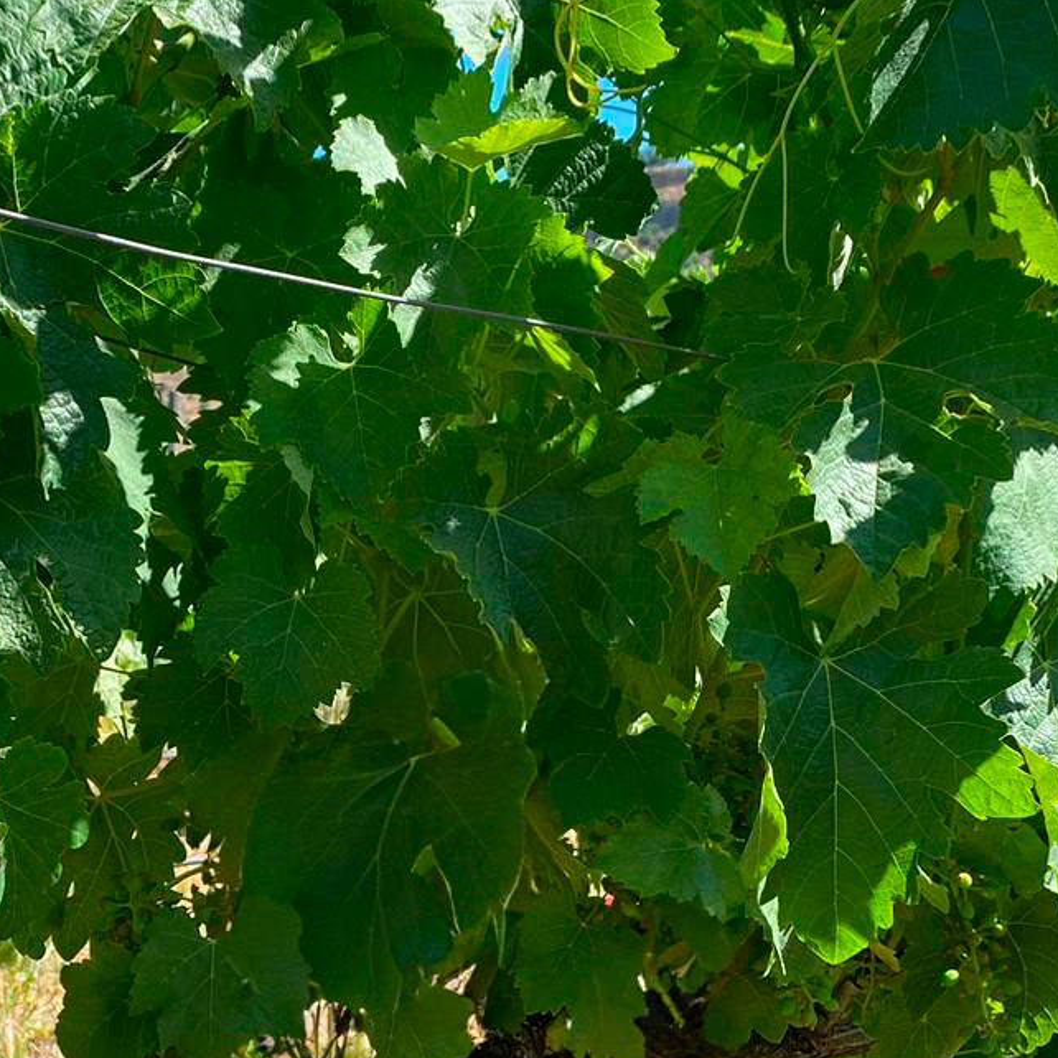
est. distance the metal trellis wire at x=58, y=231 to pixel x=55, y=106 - 2.7 inches
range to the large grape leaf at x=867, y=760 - 44.6 inches
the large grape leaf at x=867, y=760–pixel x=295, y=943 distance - 11.3 inches
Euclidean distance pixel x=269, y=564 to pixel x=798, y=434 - 9.4 inches
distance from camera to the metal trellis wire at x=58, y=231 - 41.7 inches
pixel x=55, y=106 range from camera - 43.1 inches
